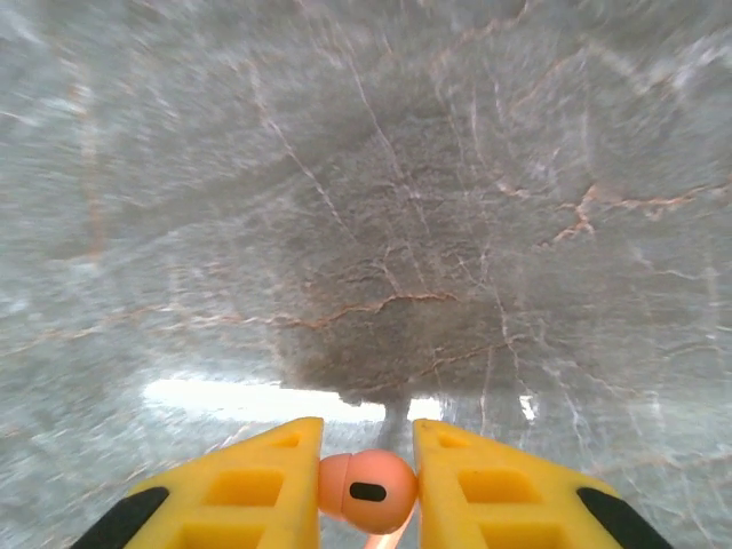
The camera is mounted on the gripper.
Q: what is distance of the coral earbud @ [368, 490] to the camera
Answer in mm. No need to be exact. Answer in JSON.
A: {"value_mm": 80}
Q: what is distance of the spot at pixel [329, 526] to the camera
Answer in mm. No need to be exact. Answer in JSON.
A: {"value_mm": 118}
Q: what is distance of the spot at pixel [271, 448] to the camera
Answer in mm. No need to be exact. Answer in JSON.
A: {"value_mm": 76}
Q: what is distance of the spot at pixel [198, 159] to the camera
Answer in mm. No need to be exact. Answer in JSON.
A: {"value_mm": 95}
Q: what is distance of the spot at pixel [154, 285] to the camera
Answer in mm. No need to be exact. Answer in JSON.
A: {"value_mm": 103}
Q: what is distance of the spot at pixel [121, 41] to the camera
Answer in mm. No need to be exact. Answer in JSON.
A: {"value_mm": 90}
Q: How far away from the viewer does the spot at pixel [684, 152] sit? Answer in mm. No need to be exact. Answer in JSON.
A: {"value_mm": 90}
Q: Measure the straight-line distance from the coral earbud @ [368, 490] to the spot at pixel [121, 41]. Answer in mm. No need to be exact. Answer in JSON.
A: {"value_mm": 100}
